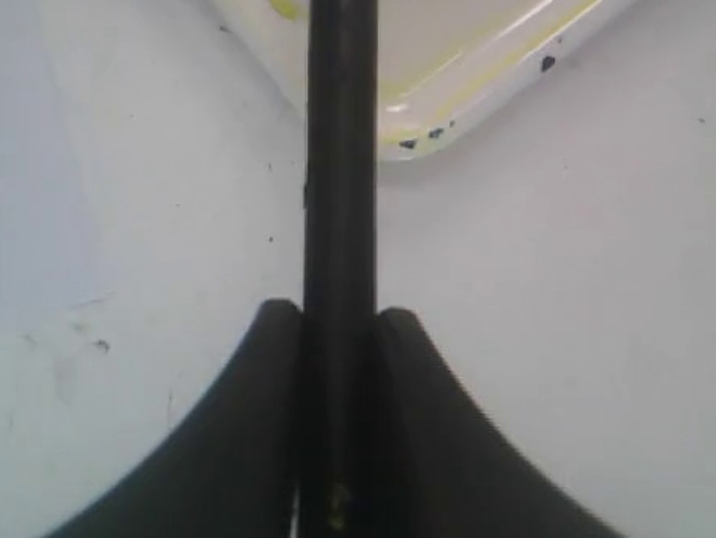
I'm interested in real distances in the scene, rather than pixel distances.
- How long would a straight line from pixel (96, 273) to pixel (442, 128) be?
- 4.0 inches
- What depth would a depth sensor at the camera report for pixel (249, 297)?
- 8.5 inches
- Work out how far pixel (597, 155) is from the camera's viewpoint.
- 9.2 inches
- What's the range from the camera to pixel (345, 107)?
- 4.1 inches
